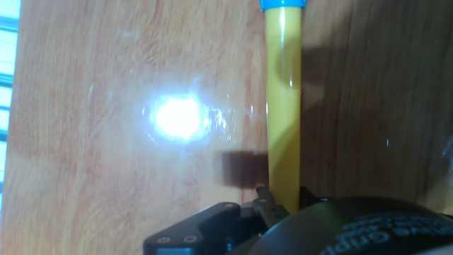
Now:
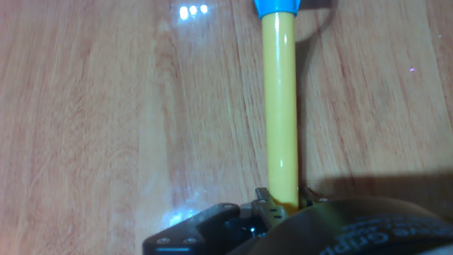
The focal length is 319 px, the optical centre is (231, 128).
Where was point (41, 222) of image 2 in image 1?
[101, 177]
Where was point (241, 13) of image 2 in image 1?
out of view
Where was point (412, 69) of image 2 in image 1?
out of view
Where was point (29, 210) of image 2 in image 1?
[88, 162]
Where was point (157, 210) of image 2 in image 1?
[224, 191]
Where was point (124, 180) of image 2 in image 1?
[193, 154]
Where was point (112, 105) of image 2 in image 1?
[189, 64]
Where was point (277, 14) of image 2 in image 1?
moved
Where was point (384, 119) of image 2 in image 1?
out of view
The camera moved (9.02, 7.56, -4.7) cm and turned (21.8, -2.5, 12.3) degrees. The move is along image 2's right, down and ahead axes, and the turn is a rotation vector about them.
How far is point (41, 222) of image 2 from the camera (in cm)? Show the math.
Match in image 1: (101, 177)
Lens distortion: small
With the camera's turn undone = (101, 177) rotated by (-21.8, 2.5, -12.3) degrees = (127, 344)
Parallax in y = 344 - 222 = 122 px
Pixels from centre = 344 - 128 = 216 px
Depth = (focal length * move down - pixels from centre * move ahead) / parallax = (319 * 7.56 - 216 * (-4.7)) / 122 = (2411.64 - (-1015.2)) / 122 = 3426.84 / 122 = 28.1 cm
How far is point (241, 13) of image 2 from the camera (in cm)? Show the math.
Match in image 1: out of view, so can't triangulate
Depth ≈ 31.8 cm
